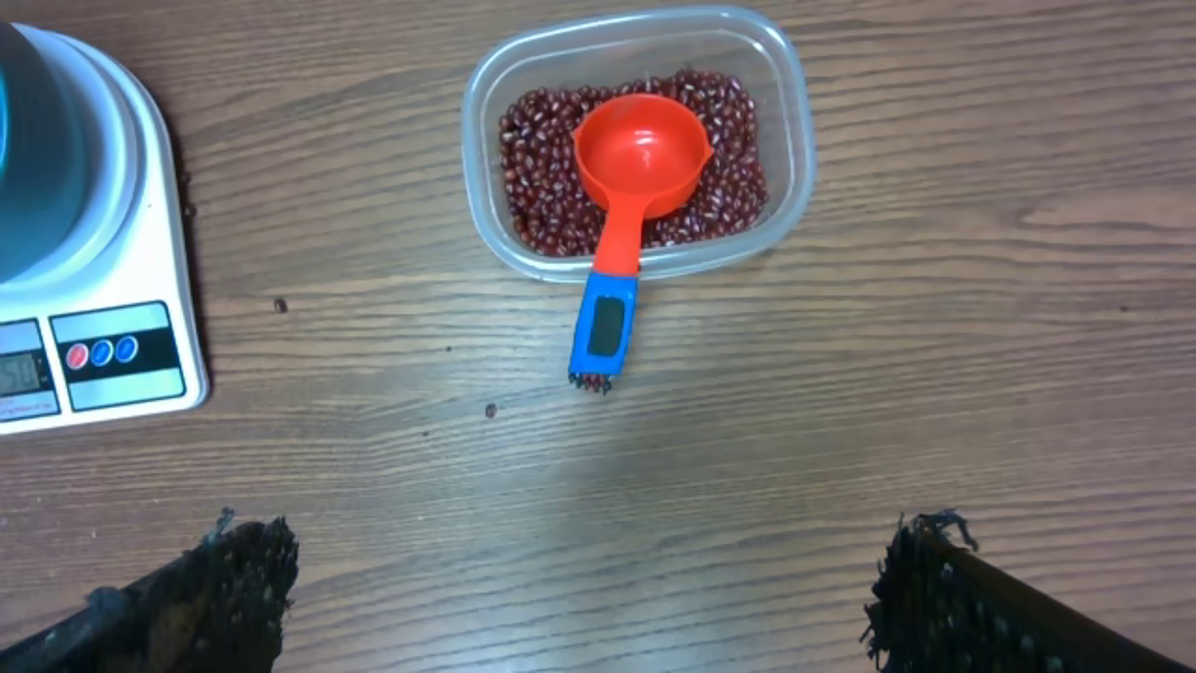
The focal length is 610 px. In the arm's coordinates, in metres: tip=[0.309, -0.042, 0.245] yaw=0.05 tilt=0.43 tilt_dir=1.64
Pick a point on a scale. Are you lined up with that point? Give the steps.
Scale: at (101, 361)
Where the gripper would land: (598, 394)
Error right in the picture ~ -0.281 m
Error up in the picture ~ 0.016 m
Picture right, in the arm's axes = (cos(yaw), sin(yaw)) = (cos(0.05), sin(0.05)) = (0.999, 0.050)
Picture up, in the arm's axes = (-sin(yaw), cos(yaw)) = (-0.050, 0.999)
Move = error right * picture right + error up * picture up = -0.281 * (0.999, 0.050) + 0.016 * (-0.050, 0.999) = (-0.282, 0.002) m
Target = tip + move = (0.309, -0.042) + (-0.282, 0.002) = (0.027, -0.040) m
Distance to move = sqrt((-0.282)**2 + 0.002**2) = 0.282 m
Lined up (within 0.02 m)? 0.282 >= 0.02, so no
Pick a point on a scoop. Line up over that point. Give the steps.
Scoop: at (641, 143)
Where the gripper would land: (598, 394)
Error right in the picture ~ 0.021 m
Error up in the picture ~ 0.134 m
Picture right, in the arm's axes = (cos(yaw), sin(yaw)) = (cos(0.05), sin(0.05)) = (0.999, 0.050)
Picture up, in the arm's axes = (-sin(yaw), cos(yaw)) = (-0.050, 0.999)
Move = error right * picture right + error up * picture up = 0.021 * (0.999, 0.050) + 0.134 * (-0.050, 0.999) = (0.014, 0.135) m
Target = tip + move = (0.309, -0.042) + (0.014, 0.135) = (0.323, 0.093) m
Distance to move = sqrt(0.014**2 + 0.135**2) = 0.136 m
Lined up before the move (within 0.02 m)? 0.136 >= 0.02, so no
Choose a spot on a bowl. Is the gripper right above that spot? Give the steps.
Bowl: at (608, 49)
Where the gripper would land: (598, 394)
Error right in the picture ~ 0.003 m
Error up in the picture ~ 0.170 m
Picture right, in the arm's axes = (cos(yaw), sin(yaw)) = (cos(0.05), sin(0.05)) = (0.999, 0.050)
Picture up, in the arm's axes = (-sin(yaw), cos(yaw)) = (-0.050, 0.999)
Move = error right * picture right + error up * picture up = 0.003 * (0.999, 0.050) + 0.170 * (-0.050, 0.999) = (-0.006, 0.170) m
Target = tip + move = (0.309, -0.042) + (-0.006, 0.170) = (0.303, 0.128) m
Distance to move = sqrt((-0.006)**2 + 0.170**2) = 0.170 m
Lined up (within 0.02 m)? 0.170 >= 0.02, so no
